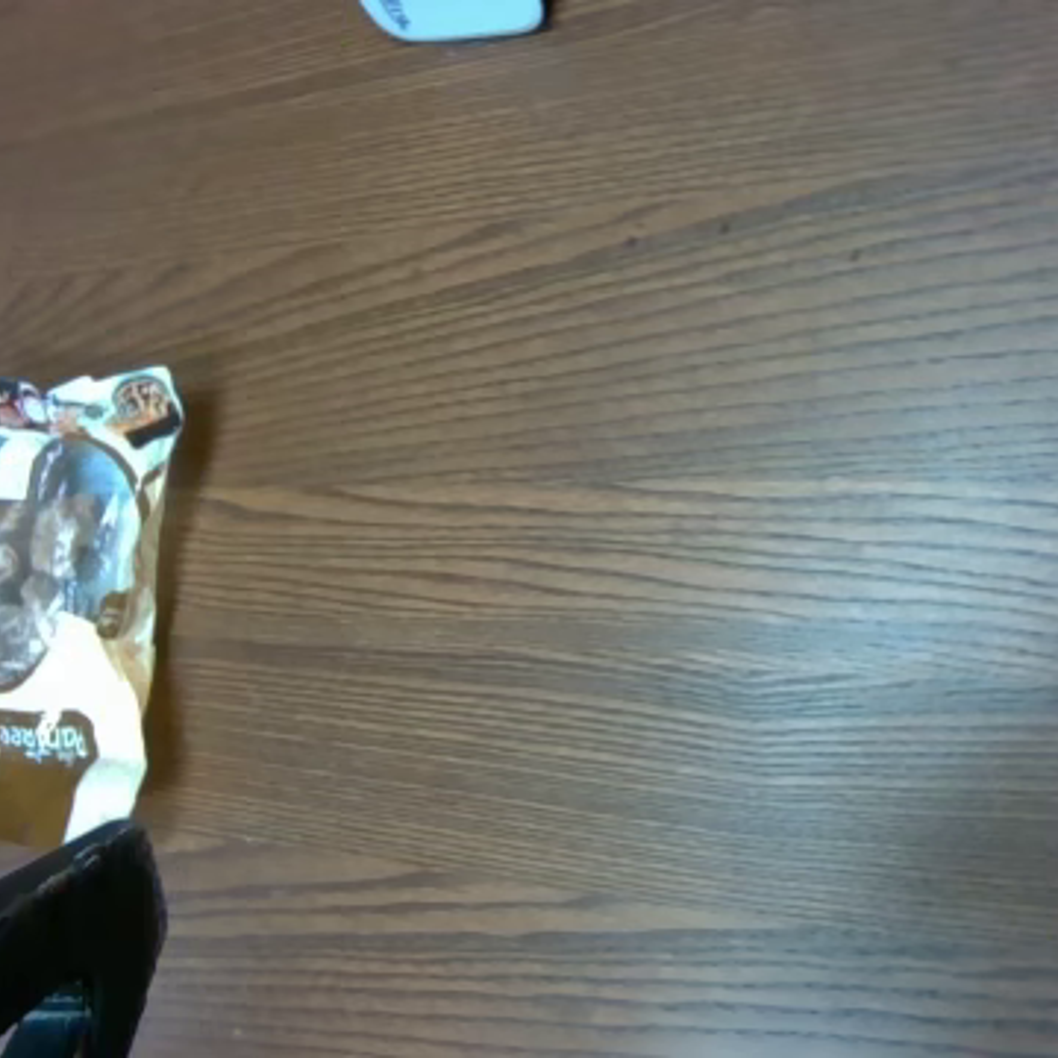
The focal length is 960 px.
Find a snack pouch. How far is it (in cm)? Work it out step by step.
Location: (24, 774)
Edge pixels: (3, 837), (75, 381)
Size in pixels = sqrt((75 - 3)**2 + (837 - 381)**2) = 462 px
True size ~ 22.3 cm
Distance from the camera = focal length * true size / size in pixels = 960 * 22.3 / 462 = 46.3 cm
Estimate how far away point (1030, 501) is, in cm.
33.6
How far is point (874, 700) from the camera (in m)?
0.345
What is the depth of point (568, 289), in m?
0.412
